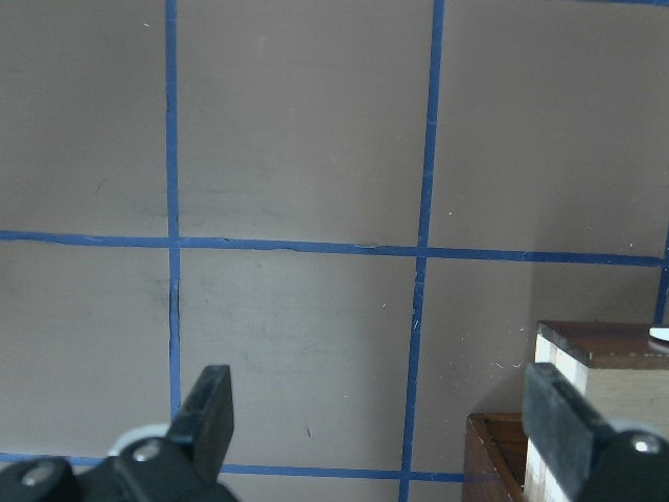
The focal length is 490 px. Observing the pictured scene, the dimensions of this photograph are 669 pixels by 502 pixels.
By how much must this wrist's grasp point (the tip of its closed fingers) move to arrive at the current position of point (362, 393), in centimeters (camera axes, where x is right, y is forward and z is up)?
(0.8, 33.8, -10.8)

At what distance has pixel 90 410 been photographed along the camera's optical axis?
0.500 metres

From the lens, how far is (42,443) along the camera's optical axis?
0.506 meters

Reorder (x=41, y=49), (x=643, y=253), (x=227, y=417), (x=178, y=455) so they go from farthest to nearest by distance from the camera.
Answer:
(x=643, y=253) → (x=41, y=49) → (x=227, y=417) → (x=178, y=455)

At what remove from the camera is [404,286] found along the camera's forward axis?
1.571 ft

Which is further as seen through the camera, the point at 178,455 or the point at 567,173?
the point at 567,173

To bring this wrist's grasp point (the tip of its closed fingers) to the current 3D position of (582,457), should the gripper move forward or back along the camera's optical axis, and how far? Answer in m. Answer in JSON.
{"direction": "back", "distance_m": 0.050}

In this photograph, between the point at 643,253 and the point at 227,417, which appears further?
the point at 643,253

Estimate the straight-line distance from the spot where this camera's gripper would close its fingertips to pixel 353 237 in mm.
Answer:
316

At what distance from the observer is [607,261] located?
47.5 centimetres

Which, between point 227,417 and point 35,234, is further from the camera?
point 35,234

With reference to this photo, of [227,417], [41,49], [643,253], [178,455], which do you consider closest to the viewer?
[178,455]

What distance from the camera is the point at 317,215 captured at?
1.535 ft

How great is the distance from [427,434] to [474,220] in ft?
0.739

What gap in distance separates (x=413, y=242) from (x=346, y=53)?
18.5 cm

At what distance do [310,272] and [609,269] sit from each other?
0.956 ft

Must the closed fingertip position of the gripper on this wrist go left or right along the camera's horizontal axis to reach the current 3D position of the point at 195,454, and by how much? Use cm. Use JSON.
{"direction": "left", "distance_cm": 4.4}

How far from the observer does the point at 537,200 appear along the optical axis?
465mm

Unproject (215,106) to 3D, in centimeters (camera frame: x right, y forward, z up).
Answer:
(-11.7, 45.1, 13.3)

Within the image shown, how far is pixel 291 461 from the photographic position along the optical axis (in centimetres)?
50.9

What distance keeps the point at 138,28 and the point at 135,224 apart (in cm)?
17.8

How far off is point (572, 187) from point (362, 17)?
0.251 metres

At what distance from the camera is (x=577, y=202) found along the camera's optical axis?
466 millimetres

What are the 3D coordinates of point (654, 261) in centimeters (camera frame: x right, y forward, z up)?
(30.4, 47.5, -1.2)

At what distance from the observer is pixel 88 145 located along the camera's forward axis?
45.7 cm

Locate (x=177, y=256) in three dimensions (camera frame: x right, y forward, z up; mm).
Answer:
(-161, 474, -7)

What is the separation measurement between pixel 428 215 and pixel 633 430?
14.60 inches
